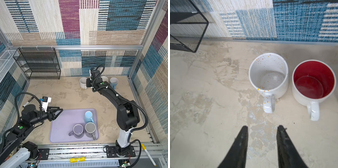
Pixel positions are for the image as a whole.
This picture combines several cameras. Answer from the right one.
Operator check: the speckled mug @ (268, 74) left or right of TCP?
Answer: Right.
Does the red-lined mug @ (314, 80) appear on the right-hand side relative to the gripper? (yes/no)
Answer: Yes.
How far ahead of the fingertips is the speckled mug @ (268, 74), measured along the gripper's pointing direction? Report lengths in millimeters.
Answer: 226 millimeters.
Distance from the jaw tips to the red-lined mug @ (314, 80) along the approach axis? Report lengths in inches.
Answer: 7.2 inches.
